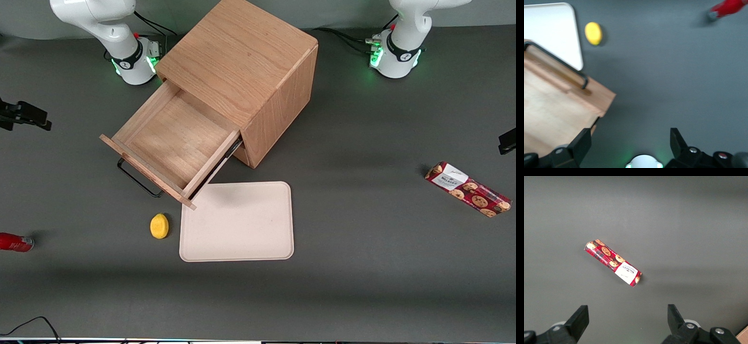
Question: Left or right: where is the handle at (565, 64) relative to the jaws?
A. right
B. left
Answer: B. left

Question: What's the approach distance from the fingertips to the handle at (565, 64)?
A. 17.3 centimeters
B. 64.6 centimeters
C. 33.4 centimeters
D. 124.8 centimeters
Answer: A. 17.3 centimeters

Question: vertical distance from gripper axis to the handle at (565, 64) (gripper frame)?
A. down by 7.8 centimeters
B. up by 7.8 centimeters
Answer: B. up by 7.8 centimeters

